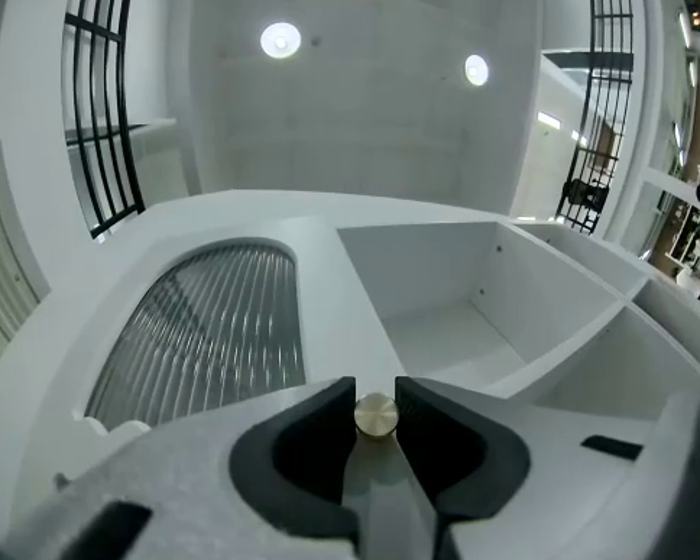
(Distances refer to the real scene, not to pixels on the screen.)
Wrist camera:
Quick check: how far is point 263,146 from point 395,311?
14 feet

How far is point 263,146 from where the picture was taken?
11 feet

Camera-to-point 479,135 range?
12 feet

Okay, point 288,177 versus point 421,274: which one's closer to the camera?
point 421,274

